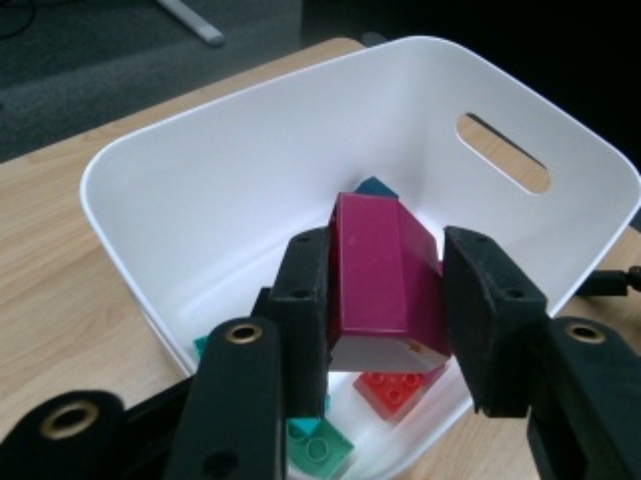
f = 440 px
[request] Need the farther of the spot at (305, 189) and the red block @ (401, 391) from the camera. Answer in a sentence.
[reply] The farther one is the spot at (305, 189).
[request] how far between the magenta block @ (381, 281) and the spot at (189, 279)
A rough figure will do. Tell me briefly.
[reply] About 235 millimetres, straight-line.
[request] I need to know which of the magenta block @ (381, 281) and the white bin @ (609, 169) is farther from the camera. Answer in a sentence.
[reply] I'd go with the white bin.
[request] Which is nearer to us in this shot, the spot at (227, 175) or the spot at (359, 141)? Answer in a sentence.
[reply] The spot at (227, 175) is in front.
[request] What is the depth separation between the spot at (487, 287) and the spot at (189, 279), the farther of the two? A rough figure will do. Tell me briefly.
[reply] 224 millimetres, approximately.
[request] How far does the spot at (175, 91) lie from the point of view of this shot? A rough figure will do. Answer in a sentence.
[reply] It's 1473 millimetres away.
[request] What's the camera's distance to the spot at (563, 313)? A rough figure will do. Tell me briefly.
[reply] 352 millimetres or so.
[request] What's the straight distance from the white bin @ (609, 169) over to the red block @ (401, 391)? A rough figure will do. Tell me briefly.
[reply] Just about 186 millimetres.
